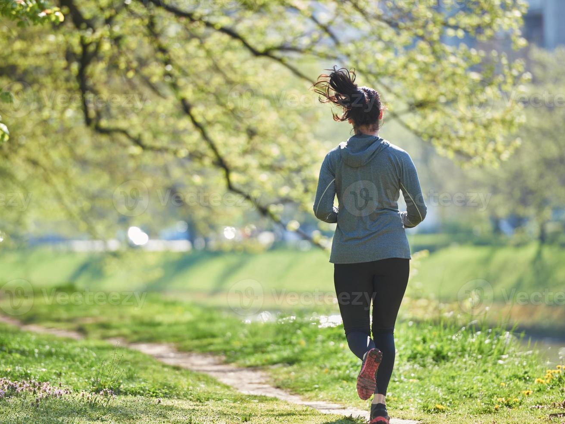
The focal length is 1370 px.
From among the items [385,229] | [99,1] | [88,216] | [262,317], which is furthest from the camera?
[88,216]

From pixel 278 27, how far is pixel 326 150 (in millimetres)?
2635

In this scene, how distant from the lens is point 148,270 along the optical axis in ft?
158

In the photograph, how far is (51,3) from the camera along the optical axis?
949 inches

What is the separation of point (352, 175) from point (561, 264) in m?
47.2

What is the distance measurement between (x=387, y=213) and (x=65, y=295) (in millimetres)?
28139

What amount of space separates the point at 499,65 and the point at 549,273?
31778 mm

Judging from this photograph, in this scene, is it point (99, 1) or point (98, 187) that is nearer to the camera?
point (99, 1)

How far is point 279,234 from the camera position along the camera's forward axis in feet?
253

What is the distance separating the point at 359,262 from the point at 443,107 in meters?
14.3

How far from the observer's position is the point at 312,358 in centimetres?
1771

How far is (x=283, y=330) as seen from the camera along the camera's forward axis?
843 inches

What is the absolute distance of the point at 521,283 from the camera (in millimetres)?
56648

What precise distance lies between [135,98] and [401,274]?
21.8 meters

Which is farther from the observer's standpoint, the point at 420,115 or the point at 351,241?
the point at 420,115

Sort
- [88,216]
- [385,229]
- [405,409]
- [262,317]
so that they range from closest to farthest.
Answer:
[385,229] → [405,409] → [262,317] → [88,216]

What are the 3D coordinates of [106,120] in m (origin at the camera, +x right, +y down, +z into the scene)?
(-3.92, -2.04, 30.45)

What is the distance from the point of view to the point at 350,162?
33.3 ft

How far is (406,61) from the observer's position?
76.8 ft

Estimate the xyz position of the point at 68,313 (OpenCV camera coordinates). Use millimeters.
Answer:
(-4842, 2289, 31053)

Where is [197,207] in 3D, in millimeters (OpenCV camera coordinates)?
(-2678, -143, 43299)

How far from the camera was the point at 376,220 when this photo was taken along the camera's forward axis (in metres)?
9.85

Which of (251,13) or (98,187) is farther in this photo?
(98,187)
